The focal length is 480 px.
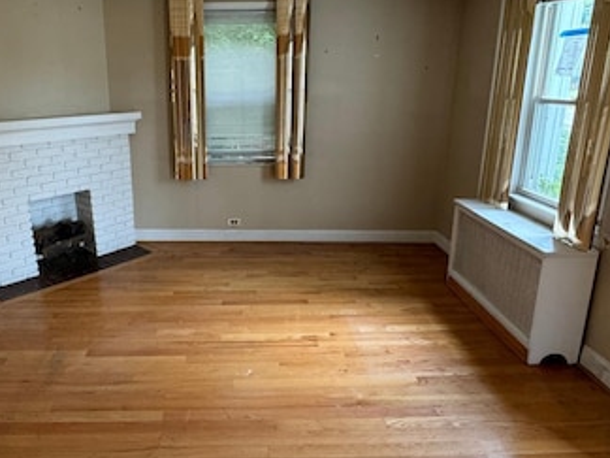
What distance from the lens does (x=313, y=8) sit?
419 cm

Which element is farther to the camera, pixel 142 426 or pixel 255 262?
pixel 255 262

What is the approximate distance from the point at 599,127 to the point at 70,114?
3722mm

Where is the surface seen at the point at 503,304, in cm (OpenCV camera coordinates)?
(120, 46, 326)

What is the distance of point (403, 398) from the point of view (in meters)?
2.58

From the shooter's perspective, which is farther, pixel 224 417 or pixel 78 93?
pixel 78 93

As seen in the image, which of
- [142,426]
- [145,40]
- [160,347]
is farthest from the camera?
[145,40]

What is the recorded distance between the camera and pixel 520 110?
3.44 m

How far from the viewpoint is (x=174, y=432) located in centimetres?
220

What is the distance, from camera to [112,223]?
4.25m

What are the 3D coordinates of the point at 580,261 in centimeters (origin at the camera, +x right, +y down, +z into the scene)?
(141, 16, 280)

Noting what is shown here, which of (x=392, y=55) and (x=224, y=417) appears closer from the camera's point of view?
(x=224, y=417)

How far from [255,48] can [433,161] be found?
1964 millimetres

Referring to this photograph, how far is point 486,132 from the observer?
3791 mm

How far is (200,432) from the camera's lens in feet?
7.26

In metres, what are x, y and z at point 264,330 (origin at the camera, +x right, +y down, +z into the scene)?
(-0.29, 0.65, 3.14)

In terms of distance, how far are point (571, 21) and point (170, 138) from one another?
3.15 metres

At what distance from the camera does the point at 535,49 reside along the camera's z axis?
3.36 m

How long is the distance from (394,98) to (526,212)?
63.0 inches

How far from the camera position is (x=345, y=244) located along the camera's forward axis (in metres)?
4.82

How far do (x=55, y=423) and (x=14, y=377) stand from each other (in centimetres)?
52

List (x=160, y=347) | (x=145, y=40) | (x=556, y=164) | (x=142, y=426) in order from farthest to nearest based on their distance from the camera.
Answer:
(x=145, y=40) → (x=556, y=164) → (x=160, y=347) → (x=142, y=426)

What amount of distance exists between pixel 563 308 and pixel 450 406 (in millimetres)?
880
